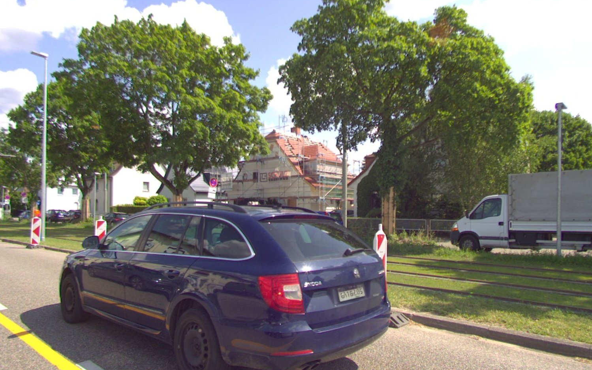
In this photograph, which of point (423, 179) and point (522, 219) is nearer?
point (522, 219)

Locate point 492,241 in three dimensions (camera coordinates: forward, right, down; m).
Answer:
(13.65, 6.90, 1.92)

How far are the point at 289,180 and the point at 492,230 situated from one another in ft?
84.0

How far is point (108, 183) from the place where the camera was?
204ft

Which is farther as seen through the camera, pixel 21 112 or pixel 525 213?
pixel 21 112

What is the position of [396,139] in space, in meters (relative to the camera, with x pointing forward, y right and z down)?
(16.82, 4.29, -1.87)

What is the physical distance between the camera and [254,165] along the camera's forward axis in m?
43.1

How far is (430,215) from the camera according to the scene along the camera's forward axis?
26.2 meters

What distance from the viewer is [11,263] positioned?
11088 millimetres

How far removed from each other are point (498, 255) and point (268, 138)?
104ft

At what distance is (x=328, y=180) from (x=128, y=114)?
2058cm

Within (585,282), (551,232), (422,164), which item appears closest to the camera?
(585,282)

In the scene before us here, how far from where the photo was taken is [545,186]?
12.7 m

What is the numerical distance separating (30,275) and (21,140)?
35.5 metres

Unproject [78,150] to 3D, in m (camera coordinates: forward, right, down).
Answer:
(37.80, -20.51, -3.15)

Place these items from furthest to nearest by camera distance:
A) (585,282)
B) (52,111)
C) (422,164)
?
(52,111) > (422,164) > (585,282)

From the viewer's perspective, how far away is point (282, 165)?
4016 centimetres

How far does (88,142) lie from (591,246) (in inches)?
1514

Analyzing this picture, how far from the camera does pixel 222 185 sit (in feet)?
148

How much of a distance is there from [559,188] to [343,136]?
37.4 feet

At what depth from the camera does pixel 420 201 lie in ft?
80.2

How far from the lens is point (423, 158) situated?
24041 mm
